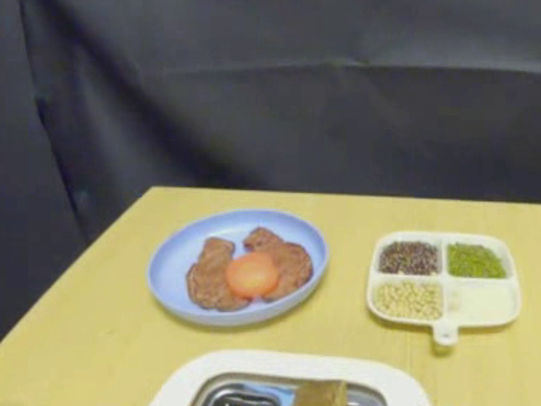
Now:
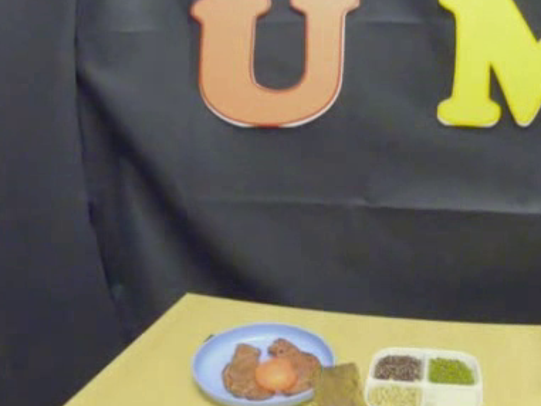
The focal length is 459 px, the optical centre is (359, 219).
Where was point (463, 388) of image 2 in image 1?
[494, 283]
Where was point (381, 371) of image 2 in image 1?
[387, 262]
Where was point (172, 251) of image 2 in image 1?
[134, 141]
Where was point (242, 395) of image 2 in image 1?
[210, 305]
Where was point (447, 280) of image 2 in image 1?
[460, 157]
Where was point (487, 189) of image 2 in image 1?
[502, 49]
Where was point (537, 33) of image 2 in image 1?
out of view
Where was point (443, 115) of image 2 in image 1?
out of view
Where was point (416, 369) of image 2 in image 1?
[432, 259]
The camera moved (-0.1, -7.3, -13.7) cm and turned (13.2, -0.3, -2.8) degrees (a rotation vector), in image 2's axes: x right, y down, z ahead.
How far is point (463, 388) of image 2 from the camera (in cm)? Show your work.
Same point in image 1: (494, 283)
Lens distortion: too large to triangulate
Estimated depth ≈ 56.7 cm
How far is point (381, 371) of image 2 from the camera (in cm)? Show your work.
Same point in image 1: (387, 262)
Lens distortion: too large to triangulate
Estimated depth ≈ 60.4 cm
